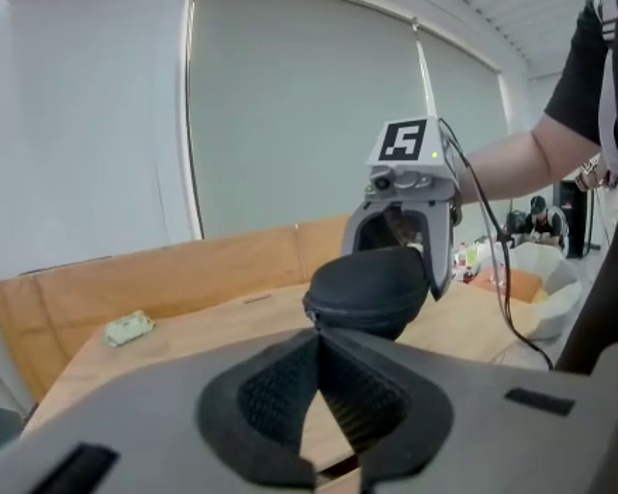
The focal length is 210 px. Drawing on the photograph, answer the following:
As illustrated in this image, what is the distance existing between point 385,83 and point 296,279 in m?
1.38

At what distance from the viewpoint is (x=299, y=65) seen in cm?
94.1

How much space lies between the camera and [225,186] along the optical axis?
3.103 feet

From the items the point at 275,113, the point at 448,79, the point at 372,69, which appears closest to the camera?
the point at 275,113

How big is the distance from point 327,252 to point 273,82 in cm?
93.3

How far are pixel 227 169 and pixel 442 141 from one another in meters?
0.96

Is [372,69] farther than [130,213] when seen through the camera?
Yes

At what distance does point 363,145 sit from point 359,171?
0.537 feet

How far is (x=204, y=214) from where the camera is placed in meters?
0.93

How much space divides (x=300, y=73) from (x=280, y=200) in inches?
28.84

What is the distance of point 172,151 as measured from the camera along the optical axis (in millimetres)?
687

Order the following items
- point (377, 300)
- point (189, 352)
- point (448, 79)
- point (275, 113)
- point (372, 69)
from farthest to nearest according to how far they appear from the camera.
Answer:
point (448, 79) → point (372, 69) → point (275, 113) → point (189, 352) → point (377, 300)

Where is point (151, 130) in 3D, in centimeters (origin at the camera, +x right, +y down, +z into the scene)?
(-61.4, -43.6, 63.8)

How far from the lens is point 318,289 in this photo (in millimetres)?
127

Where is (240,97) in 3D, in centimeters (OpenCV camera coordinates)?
(-35.0, -73.5, 88.1)

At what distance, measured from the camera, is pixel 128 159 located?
2.059 ft

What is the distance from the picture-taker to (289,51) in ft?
2.96

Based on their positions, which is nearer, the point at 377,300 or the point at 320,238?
the point at 377,300

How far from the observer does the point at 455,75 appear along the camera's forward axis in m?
1.37

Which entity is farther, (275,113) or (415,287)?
(275,113)

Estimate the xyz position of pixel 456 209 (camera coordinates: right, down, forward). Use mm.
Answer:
(155, -37, 193)

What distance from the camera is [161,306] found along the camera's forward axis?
72.1 cm

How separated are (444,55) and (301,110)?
5.492ft
